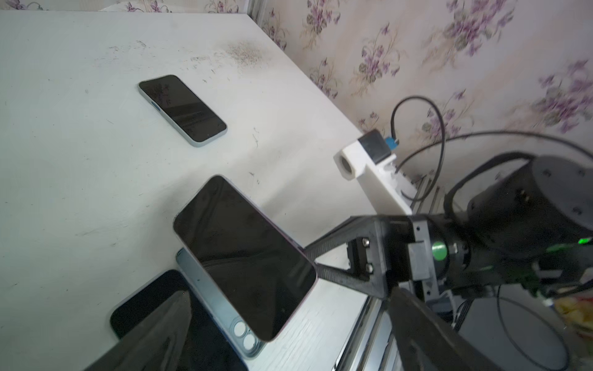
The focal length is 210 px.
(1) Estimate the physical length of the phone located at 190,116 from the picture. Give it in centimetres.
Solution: It measures roughly 15.0 cm.
